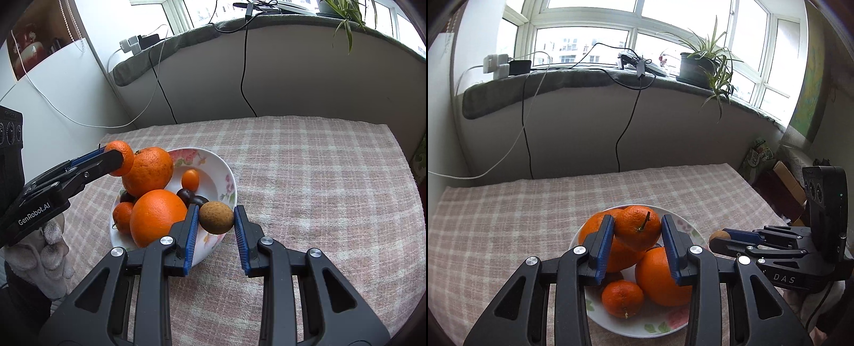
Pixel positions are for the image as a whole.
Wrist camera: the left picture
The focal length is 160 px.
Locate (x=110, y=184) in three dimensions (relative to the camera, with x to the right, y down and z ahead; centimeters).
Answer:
(-22.1, 3.4, 29.6)

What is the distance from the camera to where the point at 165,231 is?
0.417ft

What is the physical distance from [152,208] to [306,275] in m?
0.129

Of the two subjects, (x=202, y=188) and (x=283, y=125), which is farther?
(x=283, y=125)

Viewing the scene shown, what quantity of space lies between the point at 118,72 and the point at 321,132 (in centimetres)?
61.0

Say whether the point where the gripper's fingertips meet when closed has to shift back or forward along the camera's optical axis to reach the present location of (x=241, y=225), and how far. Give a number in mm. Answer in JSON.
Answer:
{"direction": "back", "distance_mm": 36}

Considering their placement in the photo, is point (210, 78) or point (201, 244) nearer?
point (201, 244)

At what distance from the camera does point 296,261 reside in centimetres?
6.4

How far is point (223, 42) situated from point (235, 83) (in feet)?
0.354

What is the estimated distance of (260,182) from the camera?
0.664ft

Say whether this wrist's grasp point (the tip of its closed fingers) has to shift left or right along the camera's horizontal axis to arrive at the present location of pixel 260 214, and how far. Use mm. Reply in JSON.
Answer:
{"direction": "right", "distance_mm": 50}

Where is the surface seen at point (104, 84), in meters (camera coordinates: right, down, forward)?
(-0.414, -0.314, 0.455)

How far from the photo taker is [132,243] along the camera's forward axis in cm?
16.8

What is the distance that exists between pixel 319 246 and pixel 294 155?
130mm

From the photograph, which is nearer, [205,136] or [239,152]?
[239,152]

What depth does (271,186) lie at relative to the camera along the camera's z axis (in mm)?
194

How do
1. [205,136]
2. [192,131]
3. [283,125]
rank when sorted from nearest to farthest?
1. [283,125]
2. [205,136]
3. [192,131]

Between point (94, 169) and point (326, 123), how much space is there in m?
0.331

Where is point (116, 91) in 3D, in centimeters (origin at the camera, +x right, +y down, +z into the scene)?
(-37.3, -29.2, 50.0)

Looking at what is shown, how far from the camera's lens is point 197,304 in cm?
12.1

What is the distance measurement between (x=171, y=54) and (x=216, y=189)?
0.372 metres

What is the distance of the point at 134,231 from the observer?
13.5cm

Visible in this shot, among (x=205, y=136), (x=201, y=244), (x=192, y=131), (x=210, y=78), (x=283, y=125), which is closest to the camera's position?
(x=201, y=244)

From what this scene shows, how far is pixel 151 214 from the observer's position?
13.3cm

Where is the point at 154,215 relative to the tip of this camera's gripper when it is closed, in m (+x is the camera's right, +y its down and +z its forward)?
(-0.053, 0.005, 0.003)

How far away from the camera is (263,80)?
33.0 cm

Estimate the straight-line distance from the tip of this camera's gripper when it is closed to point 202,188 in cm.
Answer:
8.2
